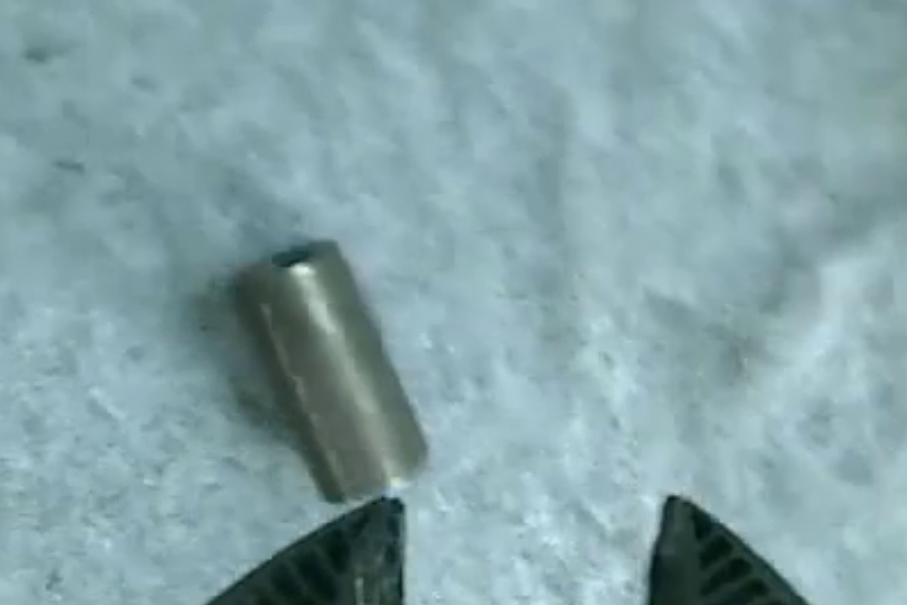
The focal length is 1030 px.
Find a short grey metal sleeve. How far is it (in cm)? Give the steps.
Location: (309, 318)
Opposite edges: (279, 395), (384, 349)
Size in the image = √((384 - 279)² + (395 - 349)²) = 115 px
Actual size ≈ 1.7 cm
Depth = focal length × actual size / size in the image = 1030 × 1.7 / 115 = 15.2 cm
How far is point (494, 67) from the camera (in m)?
0.143
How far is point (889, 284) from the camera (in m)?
0.155
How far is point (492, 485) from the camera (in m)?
0.161
